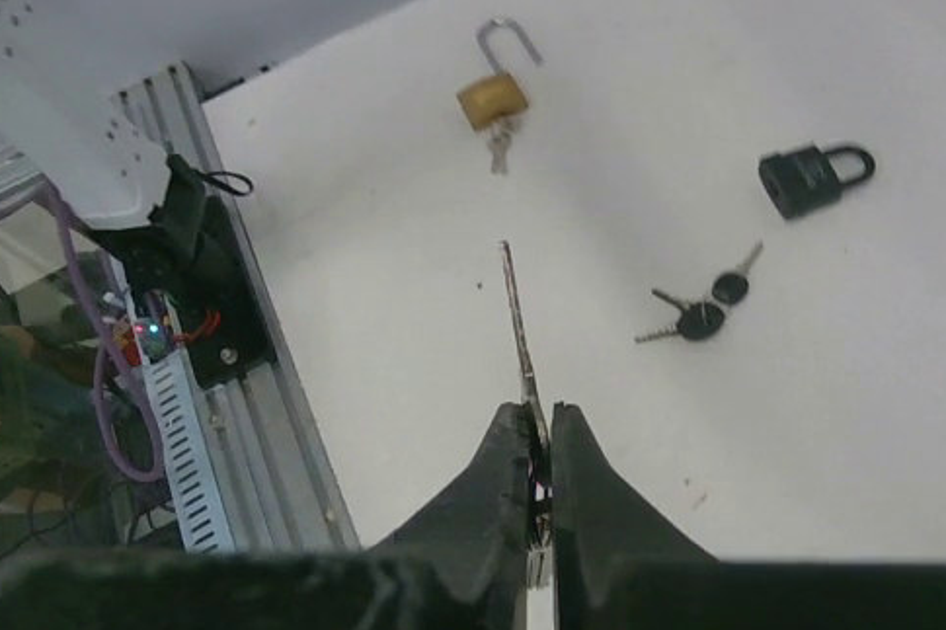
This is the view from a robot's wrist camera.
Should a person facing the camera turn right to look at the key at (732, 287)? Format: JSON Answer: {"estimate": "no"}
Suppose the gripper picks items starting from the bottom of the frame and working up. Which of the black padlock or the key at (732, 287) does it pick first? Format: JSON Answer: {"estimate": "the key"}
